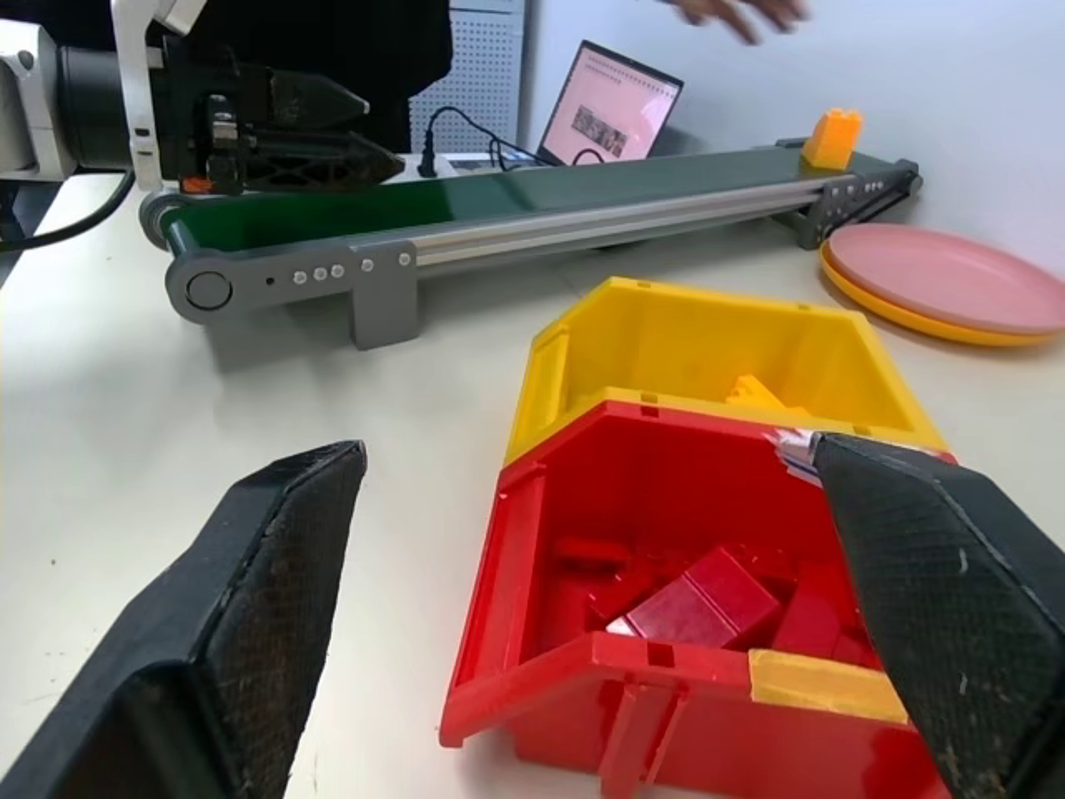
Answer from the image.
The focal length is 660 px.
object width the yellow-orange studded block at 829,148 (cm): 4
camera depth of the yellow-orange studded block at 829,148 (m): 0.64
